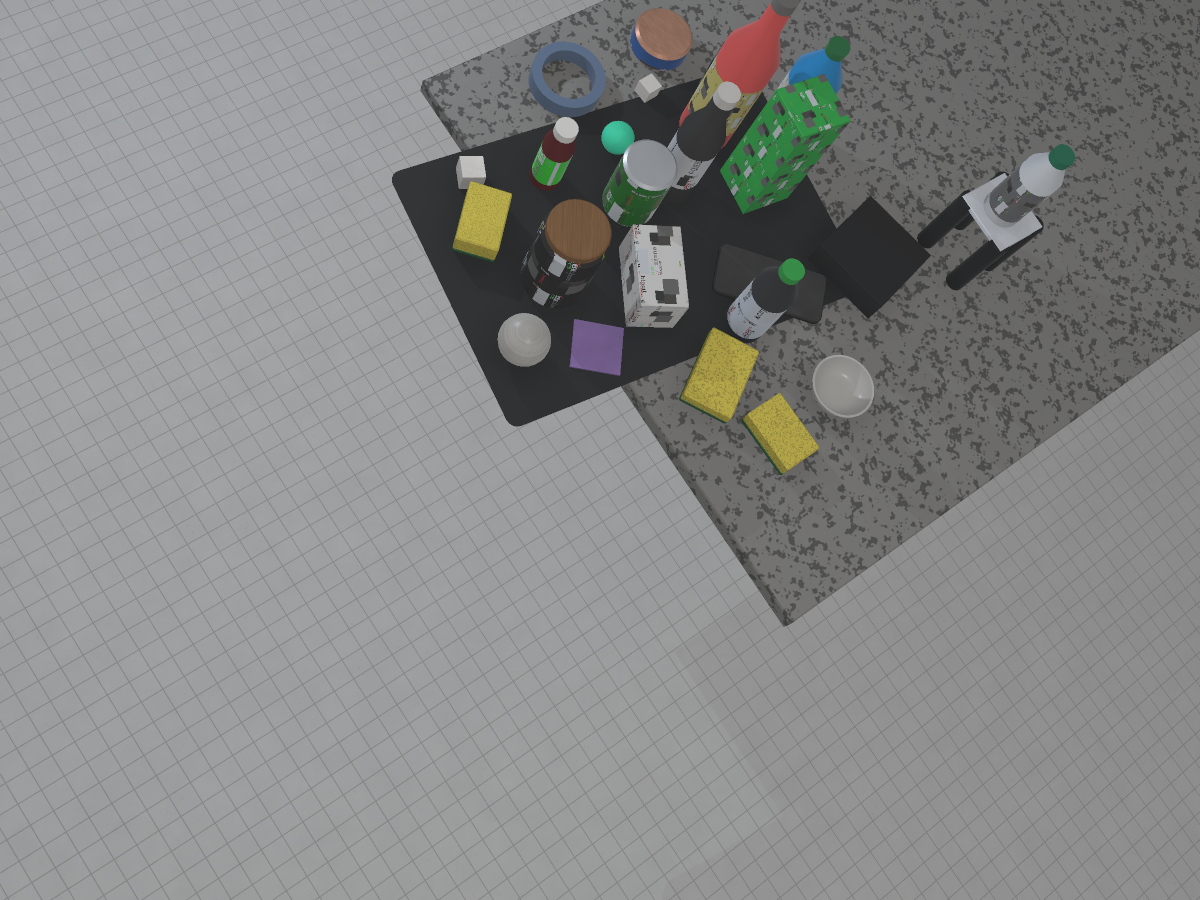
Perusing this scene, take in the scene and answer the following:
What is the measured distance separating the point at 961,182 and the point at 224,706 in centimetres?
144.1

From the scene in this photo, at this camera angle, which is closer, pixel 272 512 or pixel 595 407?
pixel 272 512

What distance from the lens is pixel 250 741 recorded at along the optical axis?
2.194 meters

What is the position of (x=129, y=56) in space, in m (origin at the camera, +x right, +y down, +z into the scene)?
(-0.890, -0.744, 2.505)

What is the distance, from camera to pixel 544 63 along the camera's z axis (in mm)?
1826

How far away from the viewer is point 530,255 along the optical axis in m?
1.667

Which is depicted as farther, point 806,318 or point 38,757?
point 38,757

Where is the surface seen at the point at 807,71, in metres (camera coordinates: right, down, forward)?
(0.273, -0.498, 1.743)

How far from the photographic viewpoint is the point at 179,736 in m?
2.167

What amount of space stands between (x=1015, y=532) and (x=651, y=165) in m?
1.375

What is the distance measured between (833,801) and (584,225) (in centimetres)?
130.7

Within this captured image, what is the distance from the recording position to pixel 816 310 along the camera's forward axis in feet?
5.982

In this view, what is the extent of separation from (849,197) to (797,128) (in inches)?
10.76

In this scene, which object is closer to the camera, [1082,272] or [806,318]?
[806,318]

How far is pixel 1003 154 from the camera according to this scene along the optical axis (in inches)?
78.99

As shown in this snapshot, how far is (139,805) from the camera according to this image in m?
2.120

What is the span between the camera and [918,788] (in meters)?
2.478
